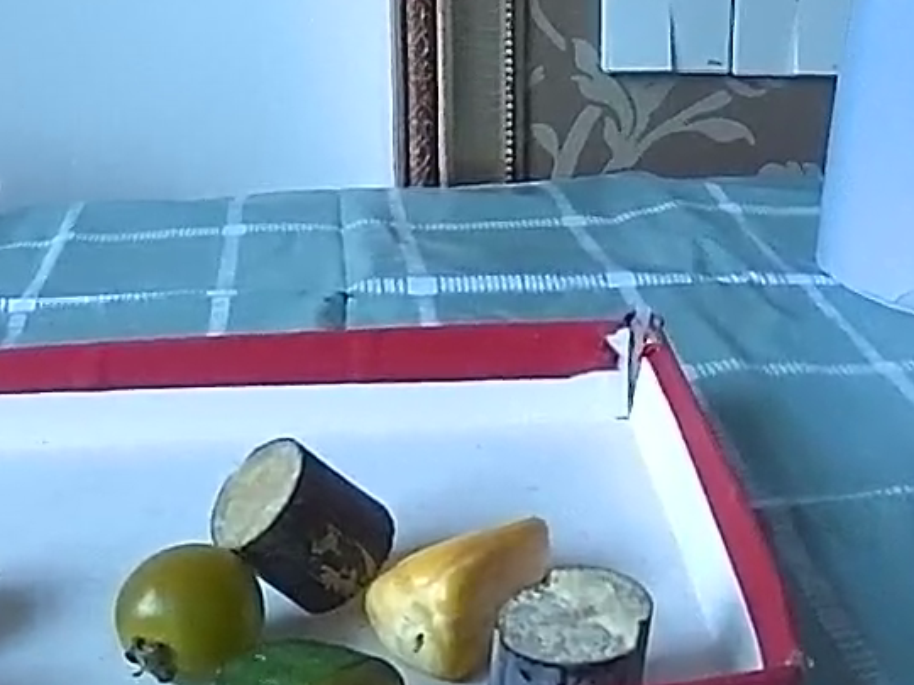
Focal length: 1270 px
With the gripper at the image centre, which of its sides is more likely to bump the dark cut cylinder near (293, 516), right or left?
left
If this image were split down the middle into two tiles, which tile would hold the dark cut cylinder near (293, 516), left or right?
left
